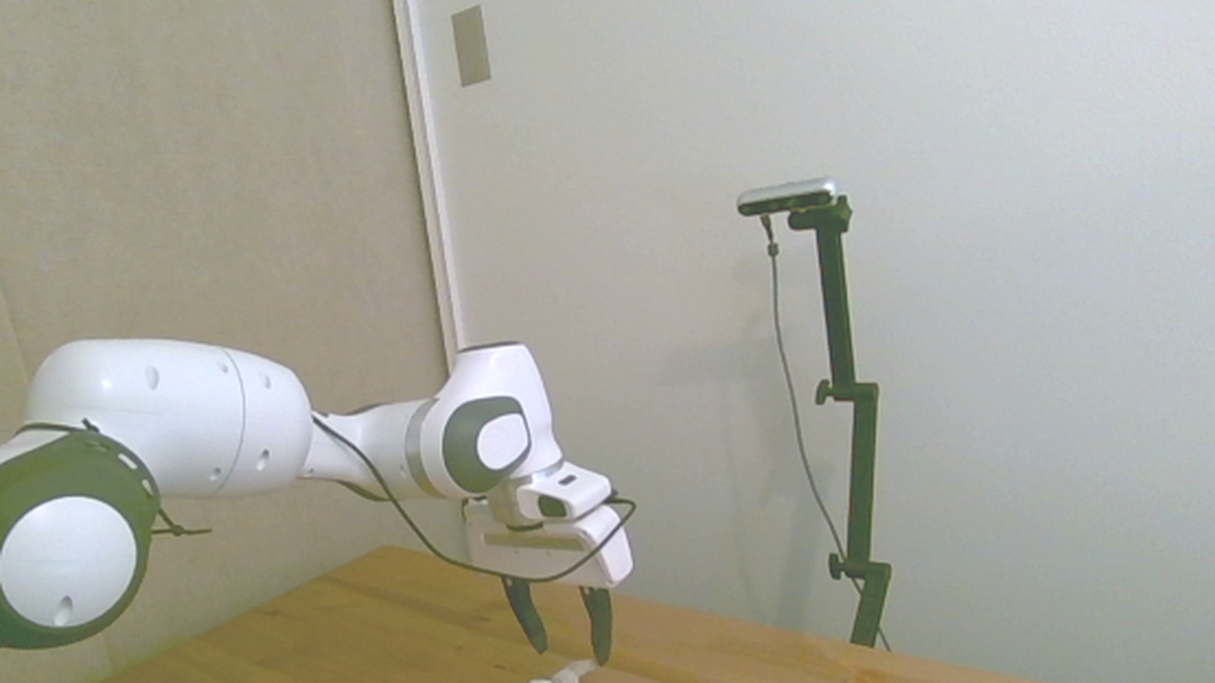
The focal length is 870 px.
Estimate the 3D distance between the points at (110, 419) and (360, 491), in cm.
34.4
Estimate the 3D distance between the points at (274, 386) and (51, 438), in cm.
14.8
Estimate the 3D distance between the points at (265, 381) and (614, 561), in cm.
38.7
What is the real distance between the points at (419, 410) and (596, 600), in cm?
26.5
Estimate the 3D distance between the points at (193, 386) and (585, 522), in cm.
40.0
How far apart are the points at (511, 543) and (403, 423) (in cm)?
19.9
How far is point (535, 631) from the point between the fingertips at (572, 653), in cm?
4.8
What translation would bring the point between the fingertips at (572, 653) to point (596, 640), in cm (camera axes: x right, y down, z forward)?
2.2, -2.5, -4.8
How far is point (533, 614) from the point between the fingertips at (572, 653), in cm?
6.0
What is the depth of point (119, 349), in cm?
54.4
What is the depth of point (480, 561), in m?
0.961
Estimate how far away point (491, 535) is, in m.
0.938
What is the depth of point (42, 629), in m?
0.445
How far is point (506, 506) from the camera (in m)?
0.863
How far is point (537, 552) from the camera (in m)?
0.895
